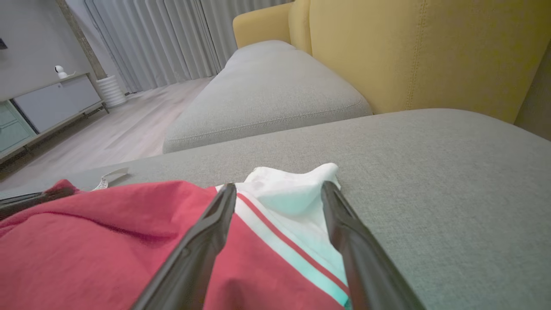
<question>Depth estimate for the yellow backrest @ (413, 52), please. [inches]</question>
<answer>Approx. 16.2 inches</answer>
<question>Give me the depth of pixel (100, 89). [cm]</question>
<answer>Approx. 245.3 centimeters</answer>
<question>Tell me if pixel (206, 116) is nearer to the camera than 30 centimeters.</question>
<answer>No</answer>
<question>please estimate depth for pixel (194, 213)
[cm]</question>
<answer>Approx. 16.6 centimeters</answer>
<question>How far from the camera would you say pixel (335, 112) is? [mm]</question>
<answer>Approx. 495 millimeters</answer>
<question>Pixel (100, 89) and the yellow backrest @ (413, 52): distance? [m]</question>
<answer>Approx. 3.210 meters</answer>
